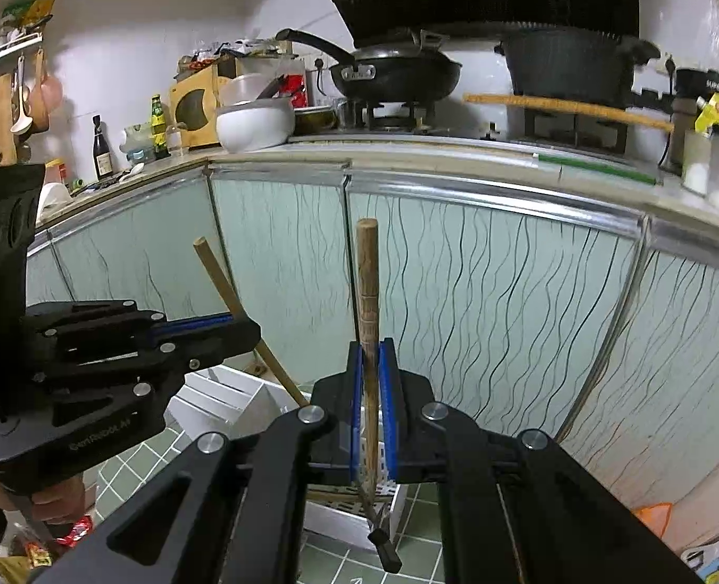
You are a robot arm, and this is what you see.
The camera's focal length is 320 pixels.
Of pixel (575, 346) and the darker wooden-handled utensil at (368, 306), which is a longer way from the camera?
pixel (575, 346)
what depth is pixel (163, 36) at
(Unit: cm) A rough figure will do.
approx. 81 centimeters
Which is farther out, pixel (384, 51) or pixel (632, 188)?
pixel (384, 51)
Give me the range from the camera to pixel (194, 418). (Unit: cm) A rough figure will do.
approx. 25 centimeters
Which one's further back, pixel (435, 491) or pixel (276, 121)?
pixel (276, 121)
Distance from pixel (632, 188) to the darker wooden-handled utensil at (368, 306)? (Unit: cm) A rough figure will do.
approx. 38 centimeters
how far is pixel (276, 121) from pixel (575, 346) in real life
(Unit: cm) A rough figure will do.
approx. 70 centimeters
